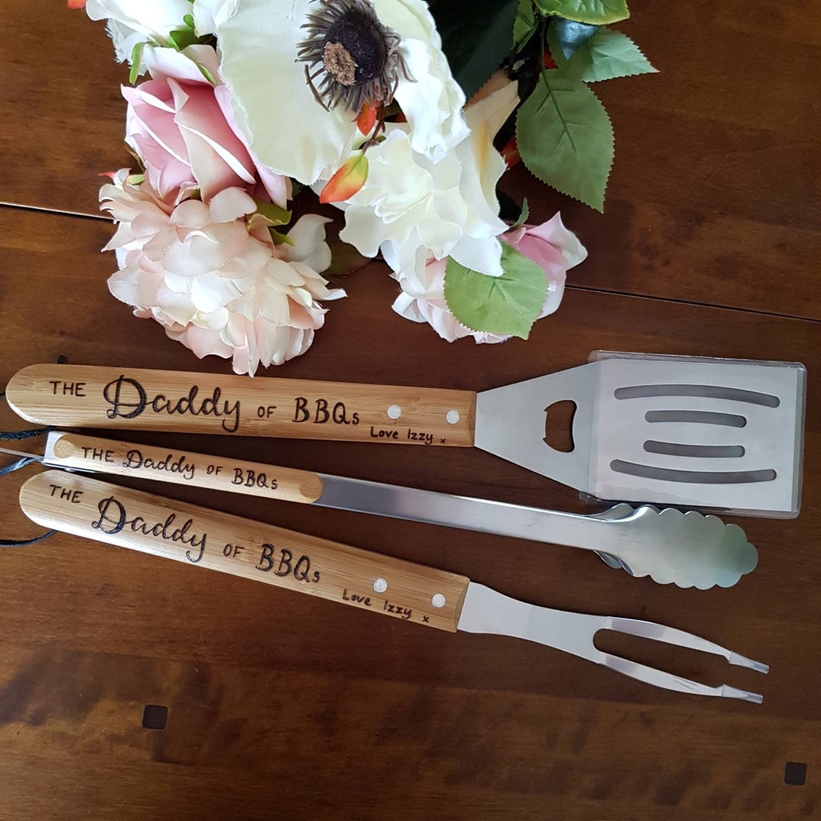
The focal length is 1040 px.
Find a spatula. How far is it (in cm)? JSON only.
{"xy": [610, 423], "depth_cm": 53.3}
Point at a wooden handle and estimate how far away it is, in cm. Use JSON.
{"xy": [239, 404], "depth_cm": 50.1}
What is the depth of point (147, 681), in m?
0.521
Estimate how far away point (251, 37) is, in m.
0.349
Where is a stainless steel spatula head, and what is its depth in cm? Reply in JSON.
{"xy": [662, 430], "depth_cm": 53.7}
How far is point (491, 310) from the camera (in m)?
0.428
